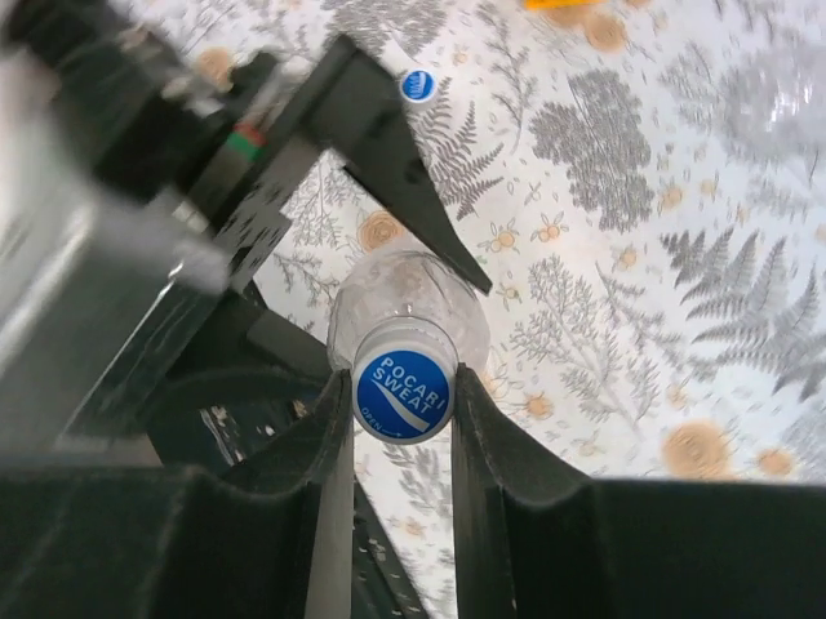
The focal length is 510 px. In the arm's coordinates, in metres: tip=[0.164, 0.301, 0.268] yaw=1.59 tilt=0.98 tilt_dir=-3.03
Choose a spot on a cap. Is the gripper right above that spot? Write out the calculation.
Cap: at (405, 364)
Where the gripper would land: (408, 380)
Error right in the picture: about 0.001 m
Error up in the picture: about 0.004 m
Picture right, in the arm's axes = (cos(yaw), sin(yaw)) = (cos(1.59), sin(1.59)) = (-0.019, 1.000)
Picture up, in the arm's axes = (-sin(yaw), cos(yaw)) = (-1.000, -0.019)
Move = error right * picture right + error up * picture up = 0.001 * (-0.019, 1.000) + 0.004 * (-1.000, -0.019) = (-0.004, 0.001) m
Target = tip + move = (0.164, 0.301) + (-0.004, 0.001) = (0.160, 0.302) m
Length of the move = sqrt((-0.004)^2 + 0.001^2) = 0.004 m
Lined up (within 0.02 m)? 0.004 < 0.02, so yes
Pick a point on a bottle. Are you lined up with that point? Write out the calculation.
Bottle: at (405, 321)
Where the gripper would land: (408, 380)
Error right in the picture: about -0.001 m
Error up in the picture: about 0.017 m
Picture right, in the arm's axes = (cos(yaw), sin(yaw)) = (cos(1.59), sin(1.59)) = (-0.019, 1.000)
Picture up, in the arm's axes = (-sin(yaw), cos(yaw)) = (-1.000, -0.019)
Move = error right * picture right + error up * picture up = -0.001 * (-0.019, 1.000) + 0.017 * (-1.000, -0.019) = (-0.017, -0.001) m
Target = tip + move = (0.164, 0.301) + (-0.017, -0.001) = (0.147, 0.300) m
Length of the move = sqrt((-0.017)^2 + (-0.001)^2) = 0.017 m
Lined up (within 0.02 m)? 0.017 < 0.02, so yes
